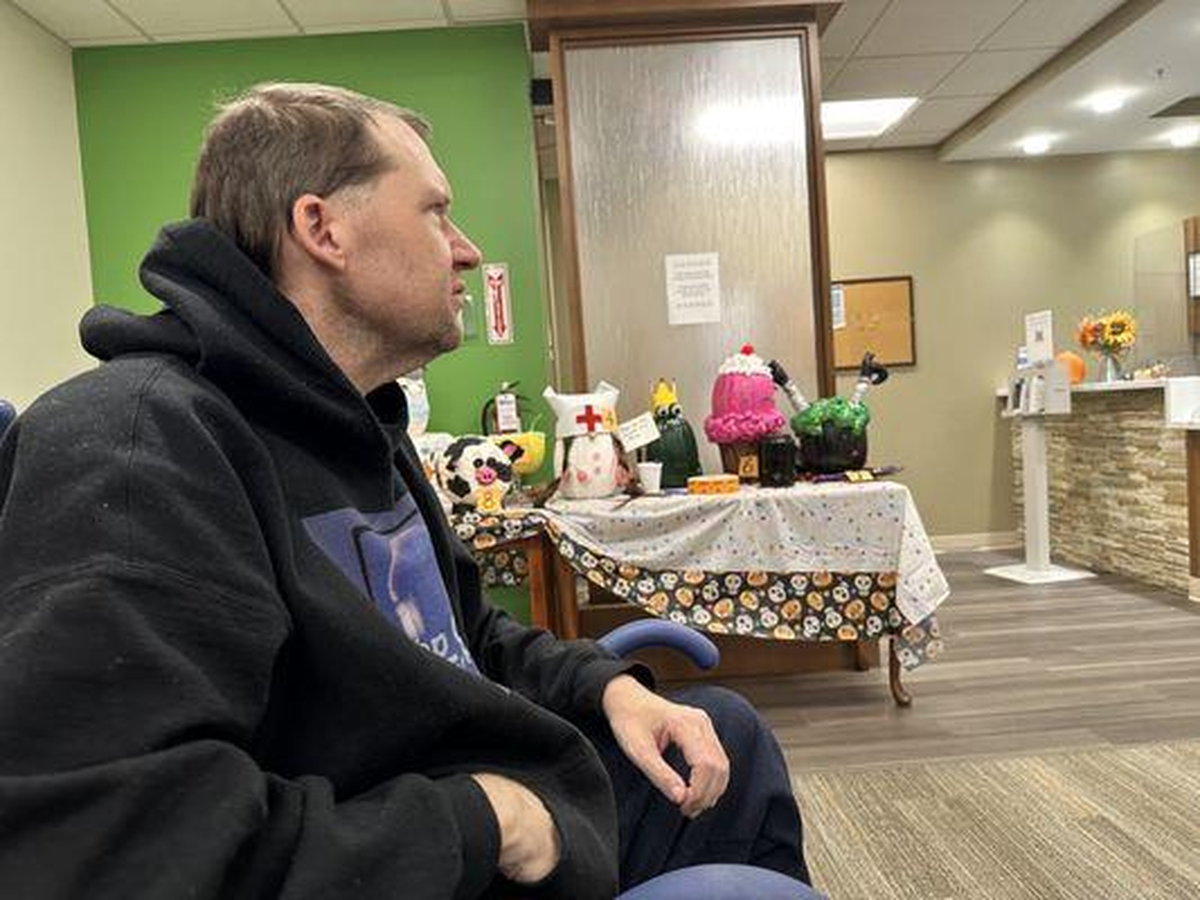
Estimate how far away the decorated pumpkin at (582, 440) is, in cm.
264.5
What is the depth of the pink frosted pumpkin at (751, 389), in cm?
276.0
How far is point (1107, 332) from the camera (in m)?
4.71
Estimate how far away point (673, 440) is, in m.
2.84
